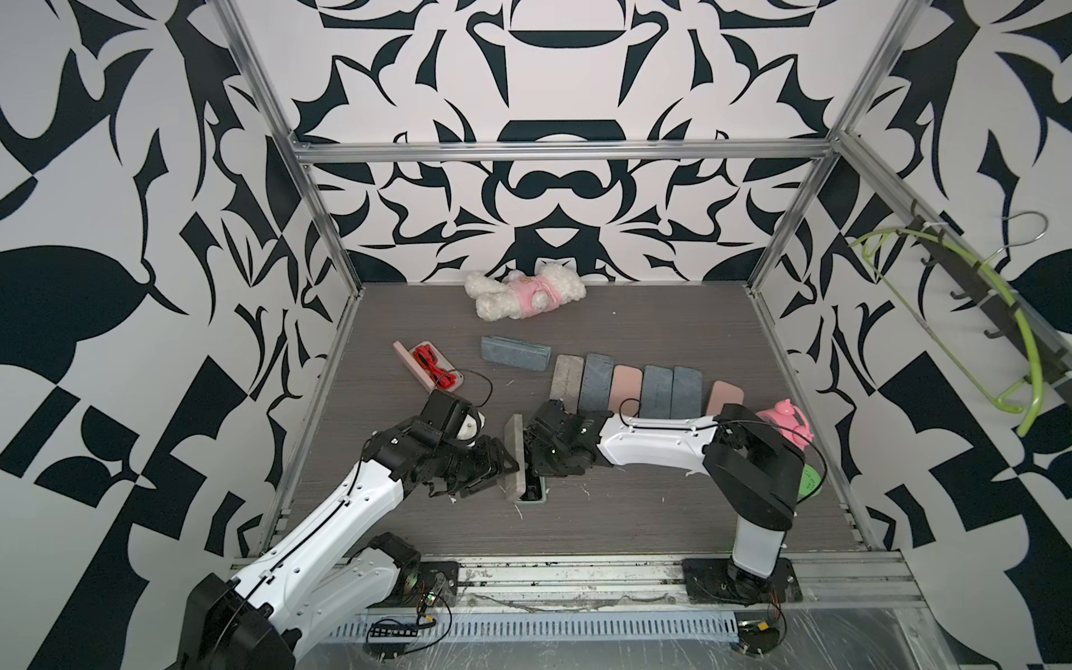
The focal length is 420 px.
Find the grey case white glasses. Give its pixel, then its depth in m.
(598, 367), 1.012 m
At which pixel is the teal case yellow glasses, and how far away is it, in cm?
(568, 376), 99.5 cm
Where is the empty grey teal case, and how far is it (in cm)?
(508, 352), 99.9 cm
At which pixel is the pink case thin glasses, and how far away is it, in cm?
(626, 379), 99.4 cm
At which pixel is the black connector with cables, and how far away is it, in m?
(381, 630), 0.735 m
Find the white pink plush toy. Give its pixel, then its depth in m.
(513, 297), 1.071 m
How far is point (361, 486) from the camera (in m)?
0.506
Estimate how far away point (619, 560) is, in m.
0.783
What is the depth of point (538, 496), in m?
0.839
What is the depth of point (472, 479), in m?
0.678
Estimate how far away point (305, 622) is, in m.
0.476
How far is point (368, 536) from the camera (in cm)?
50.1
